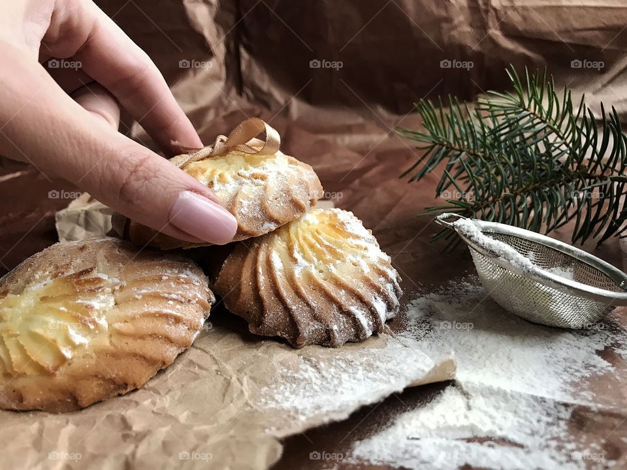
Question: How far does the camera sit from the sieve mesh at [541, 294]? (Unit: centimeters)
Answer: It's roughly 24 cm from the lens.

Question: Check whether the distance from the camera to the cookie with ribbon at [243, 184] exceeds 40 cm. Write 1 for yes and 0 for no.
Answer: 0

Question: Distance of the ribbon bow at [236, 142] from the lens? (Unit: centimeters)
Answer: The ribbon bow at [236, 142] sits about 24 cm away.

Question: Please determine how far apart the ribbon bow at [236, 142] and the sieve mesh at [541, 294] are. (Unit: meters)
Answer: About 0.09 m.

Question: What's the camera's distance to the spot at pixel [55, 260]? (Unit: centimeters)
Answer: 23 cm from the camera.

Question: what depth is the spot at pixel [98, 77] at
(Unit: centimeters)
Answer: The camera is 28 cm from the spot at pixel [98, 77].

